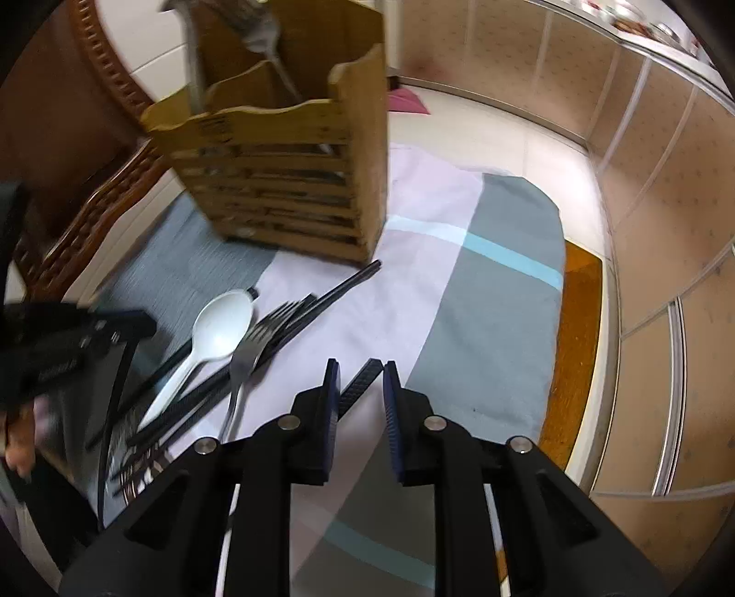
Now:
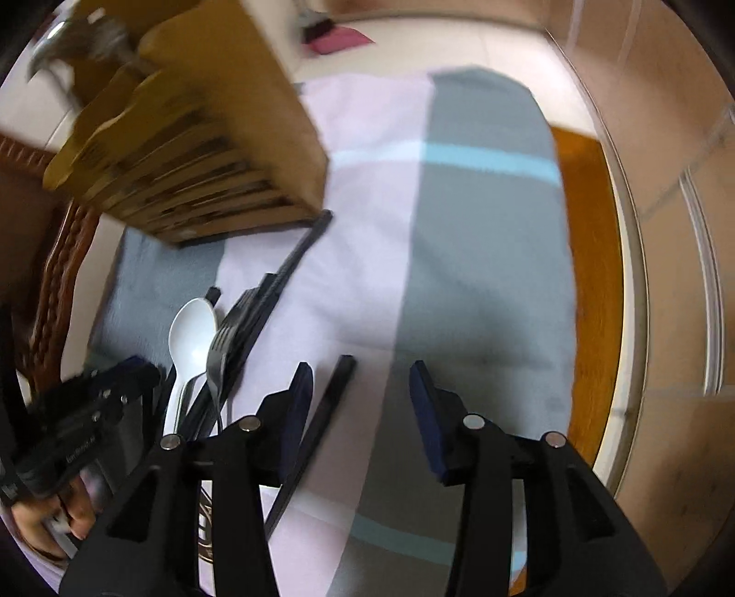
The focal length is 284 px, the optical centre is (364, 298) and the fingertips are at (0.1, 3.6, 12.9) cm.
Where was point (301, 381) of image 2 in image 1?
[333, 377]
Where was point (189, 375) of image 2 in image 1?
[205, 356]
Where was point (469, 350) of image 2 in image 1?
[463, 397]
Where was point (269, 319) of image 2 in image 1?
[302, 333]
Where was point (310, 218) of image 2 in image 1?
[363, 262]
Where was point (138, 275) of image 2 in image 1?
[174, 248]
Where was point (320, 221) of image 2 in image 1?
[371, 268]
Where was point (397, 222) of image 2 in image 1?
[432, 288]
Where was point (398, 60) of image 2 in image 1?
[446, 136]
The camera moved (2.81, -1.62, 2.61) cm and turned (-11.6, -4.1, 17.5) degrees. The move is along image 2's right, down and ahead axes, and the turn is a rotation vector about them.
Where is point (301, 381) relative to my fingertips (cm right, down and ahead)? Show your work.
Match in image 1: (333, 377)
Lens distortion: small
Without the rotation = (333, 377) rotated by (11.6, 4.1, -17.5) degrees = (370, 321)
Parallax in x = 370 - 301 = 69 px
Pixels from centre = 370 - 364 = 6 px
Depth = (focal length * move right - pixels from centre * move ahead) / parallax = (284 * 2.81 - 6 * 2.61) / 69 = (798.04 - 15.66) / 69 = 782.38 / 69 = 11.3 cm
Right of the camera ~ -2.6 cm
Down from the camera ~ 3.5 cm
Offset = (right, down, depth) - fingertips = (-2.6, 3.5, 11.3) - (0.1, 3.6, 12.9) = (-2.7, -0.1, -1.6) cm
Between the fingers? maybe
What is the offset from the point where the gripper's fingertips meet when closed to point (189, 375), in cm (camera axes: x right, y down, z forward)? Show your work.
Match in image 1: (205, 356)
Lens distortion: too large to triangulate
Depth ~ 14.7 cm
Right of the camera ~ -10.8 cm
Down from the camera ~ 4.8 cm
Offset = (right, down, depth) - fingertips = (-10.8, 4.8, 14.7) - (0.1, 3.6, 12.9) = (-10.9, 1.2, 1.8) cm
Between the fingers? no
